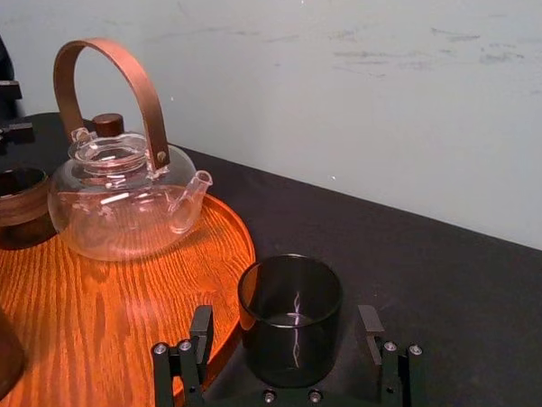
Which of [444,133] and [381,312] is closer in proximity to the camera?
[381,312]

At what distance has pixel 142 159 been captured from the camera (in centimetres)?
31.3

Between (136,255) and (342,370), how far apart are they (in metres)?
0.20

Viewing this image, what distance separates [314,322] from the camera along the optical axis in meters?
0.20

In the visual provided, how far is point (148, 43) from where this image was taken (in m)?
0.56

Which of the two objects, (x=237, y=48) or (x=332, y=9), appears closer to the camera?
(x=332, y=9)

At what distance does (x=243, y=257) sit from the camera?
335mm

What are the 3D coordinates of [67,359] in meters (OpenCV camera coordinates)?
(-0.141, 0.108, 0.243)

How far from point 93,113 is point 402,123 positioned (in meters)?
0.64

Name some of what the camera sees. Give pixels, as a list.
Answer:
- glass (290, 303)

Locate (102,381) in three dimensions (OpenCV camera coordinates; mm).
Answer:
(-110, 116, 228)

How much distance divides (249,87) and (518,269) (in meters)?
0.37

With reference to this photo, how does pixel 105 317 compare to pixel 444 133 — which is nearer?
pixel 105 317

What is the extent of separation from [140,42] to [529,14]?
0.52 meters

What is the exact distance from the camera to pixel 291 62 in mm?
421

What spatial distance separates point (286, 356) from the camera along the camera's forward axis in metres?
0.21

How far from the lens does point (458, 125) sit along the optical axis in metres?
0.34

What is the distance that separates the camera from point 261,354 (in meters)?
0.22
